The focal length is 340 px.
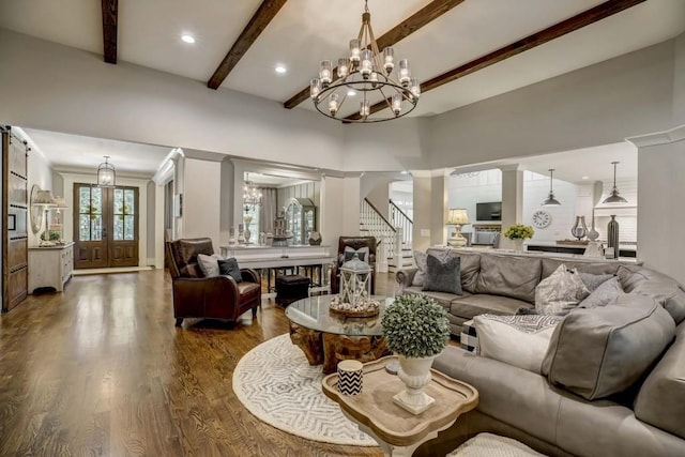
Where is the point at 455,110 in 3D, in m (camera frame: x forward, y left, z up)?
(6.23, -2.09, 2.17)

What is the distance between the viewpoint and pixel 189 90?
17.1ft

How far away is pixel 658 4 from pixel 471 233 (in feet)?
29.7

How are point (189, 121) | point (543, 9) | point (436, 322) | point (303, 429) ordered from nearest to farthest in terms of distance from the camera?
point (436, 322) → point (303, 429) → point (543, 9) → point (189, 121)

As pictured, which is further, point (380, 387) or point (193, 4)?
point (193, 4)

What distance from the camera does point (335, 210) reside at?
22.9 feet

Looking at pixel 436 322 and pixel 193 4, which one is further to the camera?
pixel 193 4

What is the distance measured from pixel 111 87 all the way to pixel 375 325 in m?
4.74

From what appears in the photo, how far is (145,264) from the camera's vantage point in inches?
375

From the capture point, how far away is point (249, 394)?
103 inches

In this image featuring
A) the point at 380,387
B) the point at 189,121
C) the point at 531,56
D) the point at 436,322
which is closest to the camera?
the point at 436,322

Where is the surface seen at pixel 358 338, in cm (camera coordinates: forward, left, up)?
(271, -12, -89)

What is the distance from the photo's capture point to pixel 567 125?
4.76m

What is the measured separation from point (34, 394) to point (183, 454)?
1.53m

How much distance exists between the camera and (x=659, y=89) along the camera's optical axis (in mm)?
3975

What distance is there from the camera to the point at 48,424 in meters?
2.19

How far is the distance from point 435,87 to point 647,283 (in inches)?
154

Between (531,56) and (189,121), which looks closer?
(531,56)

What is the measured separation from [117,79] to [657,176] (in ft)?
23.1

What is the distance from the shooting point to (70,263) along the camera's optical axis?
7.19m

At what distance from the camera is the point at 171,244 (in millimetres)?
4352

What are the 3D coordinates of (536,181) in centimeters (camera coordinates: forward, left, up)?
(1054, -607, 147)

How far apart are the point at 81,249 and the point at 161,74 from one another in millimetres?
6301
